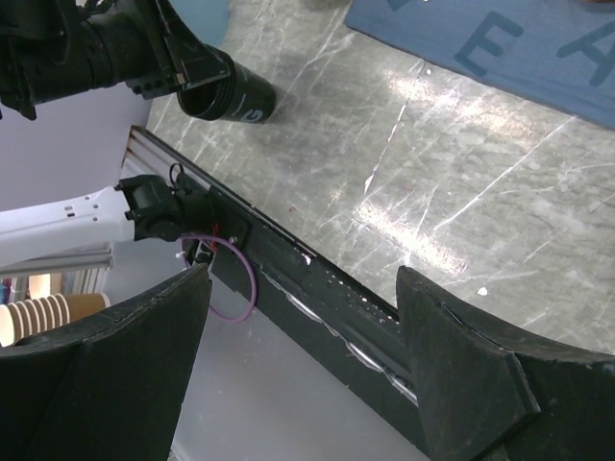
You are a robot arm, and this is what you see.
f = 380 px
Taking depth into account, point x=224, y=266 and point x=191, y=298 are 49.9 centimetres apart.
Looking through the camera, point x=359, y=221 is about 47.2 centimetres away.
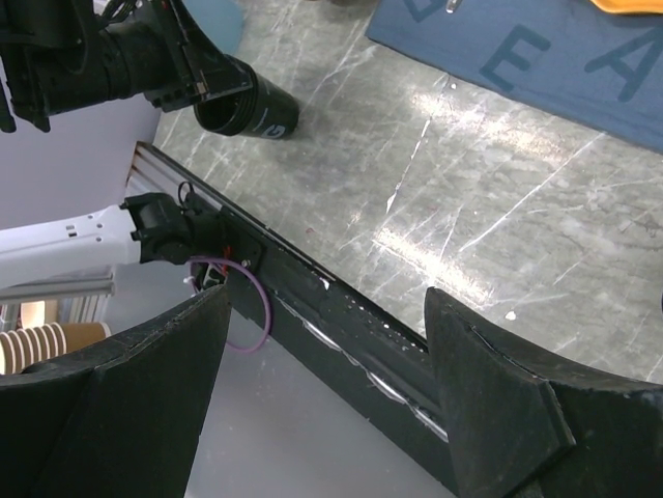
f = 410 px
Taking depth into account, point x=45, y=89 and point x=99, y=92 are 4.1 centimetres apart.
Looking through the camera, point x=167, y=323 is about 10.5 centimetres away.
